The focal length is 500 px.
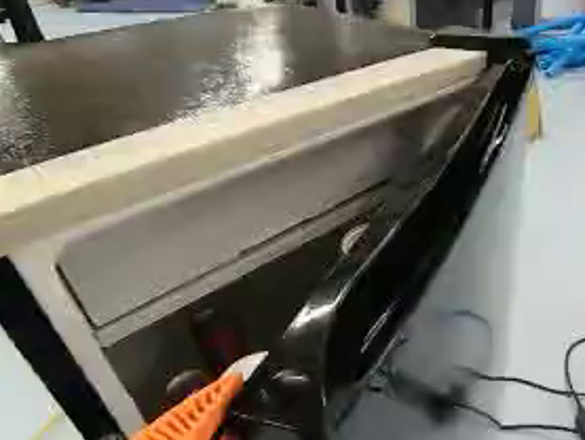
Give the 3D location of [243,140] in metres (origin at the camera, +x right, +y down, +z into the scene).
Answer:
(-0.028, -0.051, 0.372)

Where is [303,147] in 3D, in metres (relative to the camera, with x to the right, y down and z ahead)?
(0.010, -0.053, 0.403)

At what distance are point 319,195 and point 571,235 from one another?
133.8cm

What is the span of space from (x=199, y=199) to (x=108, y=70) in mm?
147

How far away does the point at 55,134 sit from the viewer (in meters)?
0.399

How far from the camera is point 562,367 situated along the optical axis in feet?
3.527

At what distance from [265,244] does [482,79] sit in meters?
0.262

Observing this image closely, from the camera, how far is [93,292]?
0.437 meters

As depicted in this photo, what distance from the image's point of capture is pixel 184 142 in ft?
1.176

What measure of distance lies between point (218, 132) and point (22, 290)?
14.4 cm

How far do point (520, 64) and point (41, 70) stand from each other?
0.430 m

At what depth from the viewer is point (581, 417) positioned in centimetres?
93.9

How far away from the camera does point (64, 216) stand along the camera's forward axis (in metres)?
0.327

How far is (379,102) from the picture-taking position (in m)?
0.430

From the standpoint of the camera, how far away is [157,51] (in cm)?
56.8

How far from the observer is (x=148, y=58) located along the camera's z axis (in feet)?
1.802

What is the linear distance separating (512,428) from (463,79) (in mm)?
807

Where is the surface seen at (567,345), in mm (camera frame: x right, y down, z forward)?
(680, 316, 1131)
